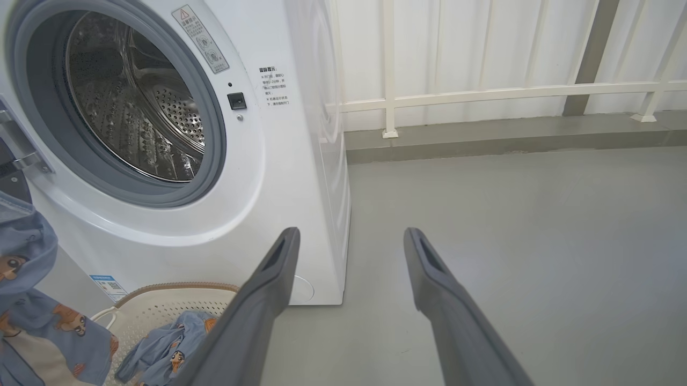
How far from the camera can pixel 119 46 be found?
59.4cm

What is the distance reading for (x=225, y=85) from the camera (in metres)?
0.35

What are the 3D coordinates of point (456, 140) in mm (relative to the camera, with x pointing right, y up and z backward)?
(473, 213, -1095)

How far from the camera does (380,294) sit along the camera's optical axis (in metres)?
0.60

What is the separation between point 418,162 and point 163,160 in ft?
2.93

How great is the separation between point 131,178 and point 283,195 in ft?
1.05

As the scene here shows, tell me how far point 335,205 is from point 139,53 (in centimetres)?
61.2

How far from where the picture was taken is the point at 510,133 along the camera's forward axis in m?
1.09

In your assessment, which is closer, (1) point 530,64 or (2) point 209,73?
(2) point 209,73

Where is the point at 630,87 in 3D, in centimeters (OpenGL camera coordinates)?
(116.5, 42.5, -100.1)

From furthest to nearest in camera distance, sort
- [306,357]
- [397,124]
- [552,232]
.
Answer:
[397,124]
[552,232]
[306,357]

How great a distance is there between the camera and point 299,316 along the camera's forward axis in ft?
1.92

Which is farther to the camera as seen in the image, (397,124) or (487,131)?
(397,124)

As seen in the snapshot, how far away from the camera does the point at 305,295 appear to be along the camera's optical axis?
55.9 cm

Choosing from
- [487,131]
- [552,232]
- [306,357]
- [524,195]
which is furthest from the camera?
[487,131]

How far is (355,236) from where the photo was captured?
2.571ft

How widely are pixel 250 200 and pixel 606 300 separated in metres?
0.73

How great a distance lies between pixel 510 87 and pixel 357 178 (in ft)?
2.49

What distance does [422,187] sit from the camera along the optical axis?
3.120ft

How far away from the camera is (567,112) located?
121.1 cm

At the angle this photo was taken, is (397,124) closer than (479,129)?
No

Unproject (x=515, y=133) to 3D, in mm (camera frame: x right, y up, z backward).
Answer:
(720, 245, -1087)

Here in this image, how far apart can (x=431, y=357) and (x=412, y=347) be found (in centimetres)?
4.2
